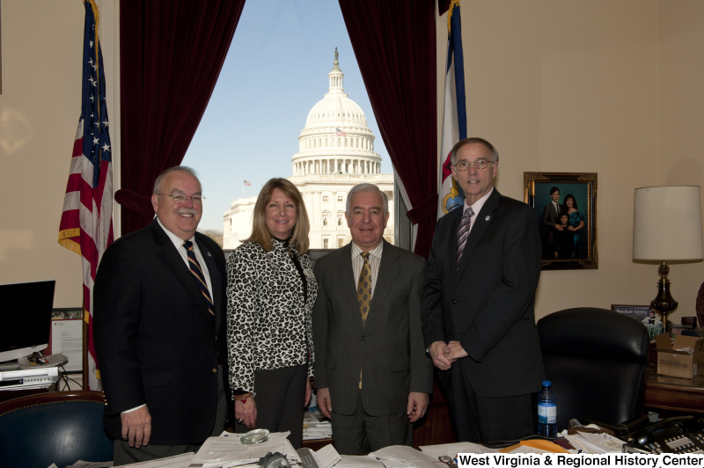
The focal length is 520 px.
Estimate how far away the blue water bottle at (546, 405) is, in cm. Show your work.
Endpoints: (547, 380), (547, 437)
Physical size ≈ 20.6 cm
Size in pixels = 437 − 380 = 57 px
Distance from the camera = focal length × physical size / size in pixels = 520 × 20.6 / 57 = 187.9 cm
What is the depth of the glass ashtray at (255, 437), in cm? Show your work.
Endpoints: (240, 440), (270, 433)
Physical size ≈ 9.5 cm
Size in pixels = √((270 − 240)² + (440 − 433)²) = 31 px
Distance from the camera = focal length × physical size / size in pixels = 520 × 9.5 / 31 = 159.4 cm
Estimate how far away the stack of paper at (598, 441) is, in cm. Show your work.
Endpoints: (568, 440), (624, 443)
Physical size ≈ 17.3 cm
Size in pixels = √((624 − 568)² + (443 − 440)²) = 56 px
Distance from the camera = focal length × physical size / size in pixels = 520 × 17.3 / 56 = 160.6 cm
